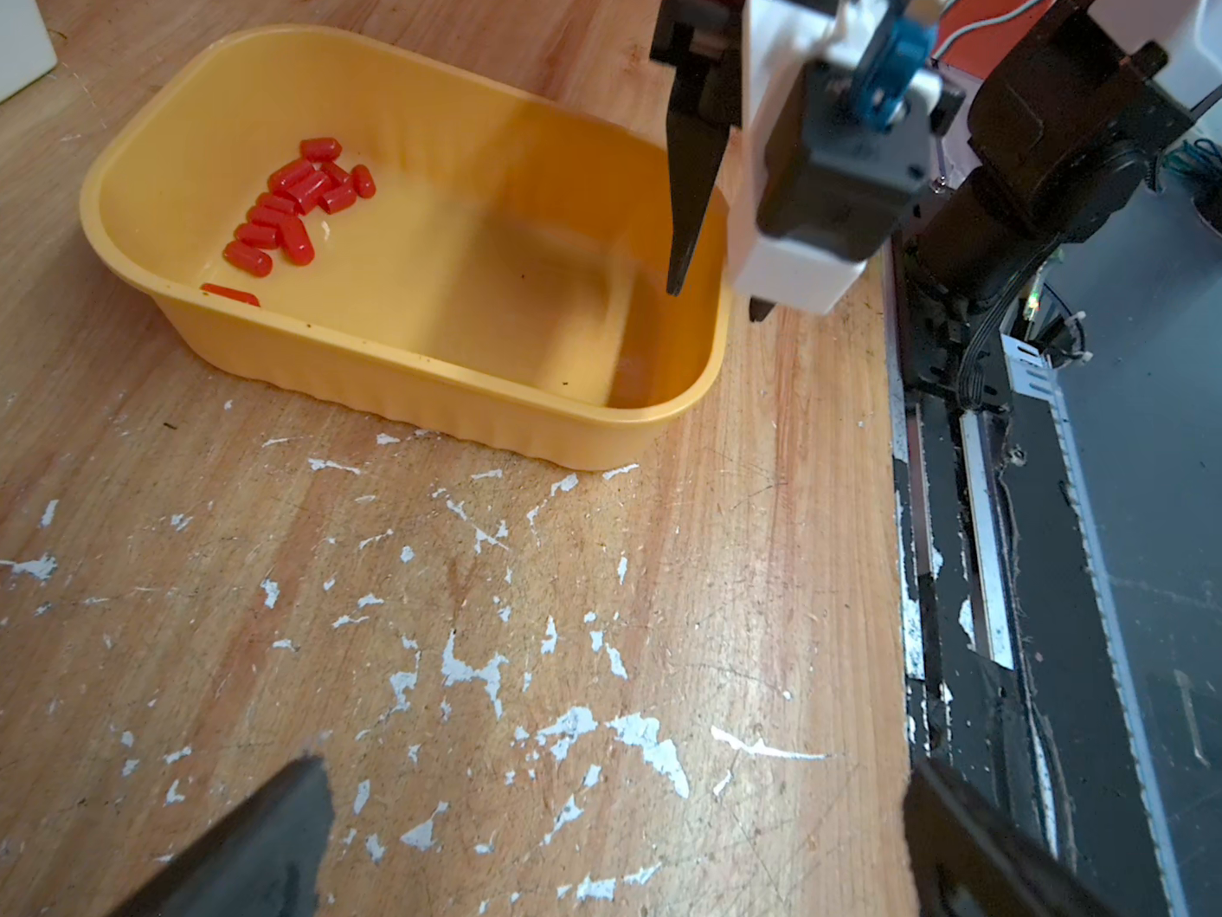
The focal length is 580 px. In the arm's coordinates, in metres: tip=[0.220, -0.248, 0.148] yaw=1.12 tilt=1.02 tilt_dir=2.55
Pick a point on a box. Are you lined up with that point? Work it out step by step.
Box: at (414, 377)
Where the gripper would land if lowered vertically: (529, 804)
Error right in the picture ≈ -0.056 m
Error up in the picture ≈ 0.130 m
Picture right, in the arm's axes = (cos(yaw), sin(yaw)) = (cos(1.12), sin(1.12)) = (0.436, 0.900)
Picture up, in the arm's axes = (-sin(yaw), cos(yaw)) = (-0.900, 0.436)
Move = error right × picture right + error up × picture up = -0.056 × (0.436, 0.900) + 0.130 × (-0.900, 0.436) = (-0.141, 0.006) m
Target = tip + move = (0.220, -0.248) + (-0.141, 0.006) = (0.079, -0.242) m
Distance to move = √((-0.141)² + 0.006²) = 0.141 m
Lined up (within 0.02 m)? 0.141 ≥ 0.02, so no
